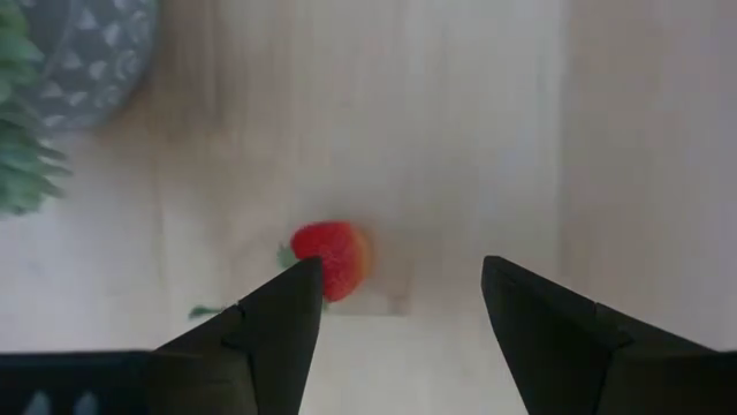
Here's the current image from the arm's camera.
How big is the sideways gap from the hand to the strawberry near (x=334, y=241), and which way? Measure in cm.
left by 2.2

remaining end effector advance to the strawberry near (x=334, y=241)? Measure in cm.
1.0

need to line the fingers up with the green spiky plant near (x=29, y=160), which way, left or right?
left

